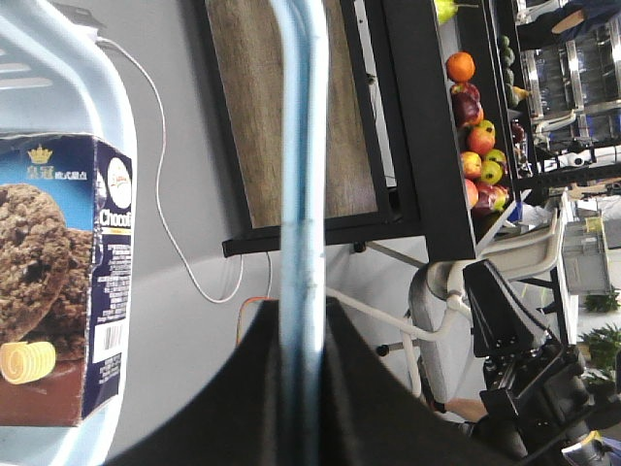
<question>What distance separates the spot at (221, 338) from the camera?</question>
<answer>The spot at (221, 338) sits about 143.0 cm away.</answer>
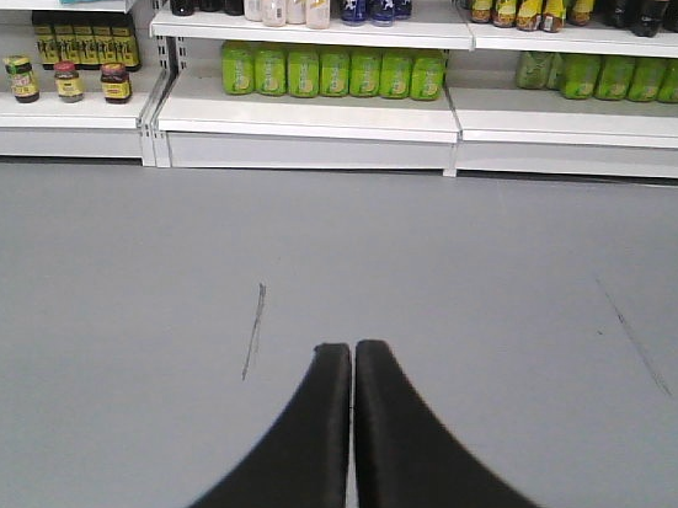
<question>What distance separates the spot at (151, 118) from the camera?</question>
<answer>The spot at (151, 118) sits about 182.0 cm away.</answer>
